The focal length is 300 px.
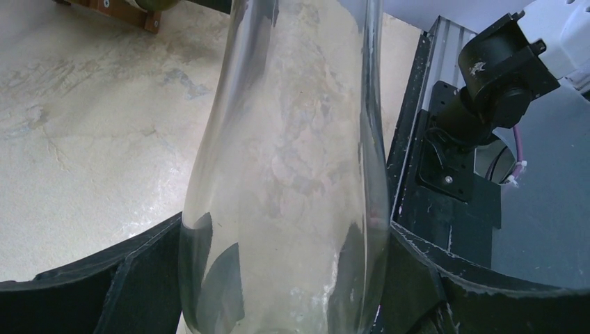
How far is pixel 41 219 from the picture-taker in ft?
0.84

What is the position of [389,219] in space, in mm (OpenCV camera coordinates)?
(100, 56, 330)

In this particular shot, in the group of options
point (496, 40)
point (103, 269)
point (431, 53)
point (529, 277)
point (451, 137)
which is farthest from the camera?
point (431, 53)

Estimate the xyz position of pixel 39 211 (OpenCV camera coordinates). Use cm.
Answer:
(-22.5, 3.7, 25.8)

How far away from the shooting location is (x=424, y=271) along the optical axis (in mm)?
82

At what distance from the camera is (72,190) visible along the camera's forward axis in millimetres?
273

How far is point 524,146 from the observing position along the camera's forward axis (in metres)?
0.44

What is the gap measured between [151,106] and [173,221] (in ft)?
0.85

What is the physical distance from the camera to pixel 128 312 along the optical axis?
8.4 centimetres

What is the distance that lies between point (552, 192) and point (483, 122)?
0.548ft

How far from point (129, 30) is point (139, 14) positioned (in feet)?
0.14

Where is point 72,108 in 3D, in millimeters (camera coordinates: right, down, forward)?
(-239, -63, 313)

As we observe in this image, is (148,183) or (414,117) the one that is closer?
(148,183)

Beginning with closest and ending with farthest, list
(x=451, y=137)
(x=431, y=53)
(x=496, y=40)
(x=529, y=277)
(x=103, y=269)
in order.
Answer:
(x=103, y=269) → (x=496, y=40) → (x=529, y=277) → (x=451, y=137) → (x=431, y=53)

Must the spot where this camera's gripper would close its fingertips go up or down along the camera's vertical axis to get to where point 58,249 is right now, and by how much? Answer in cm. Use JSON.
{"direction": "down", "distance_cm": 4.3}

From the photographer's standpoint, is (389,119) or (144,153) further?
(389,119)

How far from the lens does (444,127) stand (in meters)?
0.39

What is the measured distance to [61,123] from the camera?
302mm

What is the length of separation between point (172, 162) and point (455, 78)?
1.478 ft

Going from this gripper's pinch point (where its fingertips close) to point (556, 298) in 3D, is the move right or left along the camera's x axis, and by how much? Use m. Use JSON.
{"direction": "right", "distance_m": 0.044}

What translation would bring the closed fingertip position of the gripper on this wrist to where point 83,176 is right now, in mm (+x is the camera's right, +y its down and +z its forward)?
(-196, -17, 133)

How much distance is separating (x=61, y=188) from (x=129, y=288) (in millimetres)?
252

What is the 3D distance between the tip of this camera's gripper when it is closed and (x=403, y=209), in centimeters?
23.1

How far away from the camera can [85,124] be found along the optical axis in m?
0.31

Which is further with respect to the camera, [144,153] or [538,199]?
[538,199]

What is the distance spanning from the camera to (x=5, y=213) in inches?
9.90

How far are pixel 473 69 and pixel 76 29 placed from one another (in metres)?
0.47
